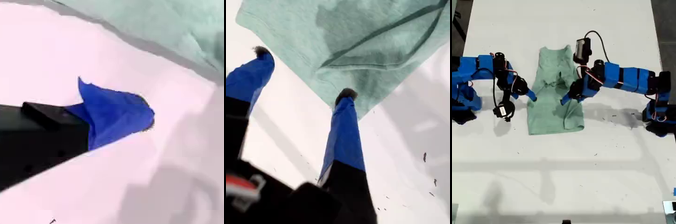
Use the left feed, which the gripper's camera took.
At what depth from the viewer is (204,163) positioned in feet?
0.425

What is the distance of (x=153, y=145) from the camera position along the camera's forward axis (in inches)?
5.86

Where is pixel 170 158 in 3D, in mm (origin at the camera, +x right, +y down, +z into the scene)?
(26, 21, 141)

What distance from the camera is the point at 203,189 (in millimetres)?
127

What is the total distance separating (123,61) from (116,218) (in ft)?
0.259

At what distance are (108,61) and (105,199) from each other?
72 millimetres

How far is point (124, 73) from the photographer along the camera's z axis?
6.67 inches

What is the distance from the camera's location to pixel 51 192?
19.1 cm

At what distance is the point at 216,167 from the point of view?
0.125 metres

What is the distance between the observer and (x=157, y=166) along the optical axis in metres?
0.145

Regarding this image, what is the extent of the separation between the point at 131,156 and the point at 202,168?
0.126 ft

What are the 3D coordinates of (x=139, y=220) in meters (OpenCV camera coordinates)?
(0.012, 0.049, 0.145)

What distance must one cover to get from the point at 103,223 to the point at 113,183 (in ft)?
0.066

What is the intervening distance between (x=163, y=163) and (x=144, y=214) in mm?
25

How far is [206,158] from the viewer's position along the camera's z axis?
129mm

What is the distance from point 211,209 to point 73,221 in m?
0.081

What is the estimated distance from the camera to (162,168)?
14.3cm

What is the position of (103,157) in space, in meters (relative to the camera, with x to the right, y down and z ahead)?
(-0.004, 0.024, 0.169)
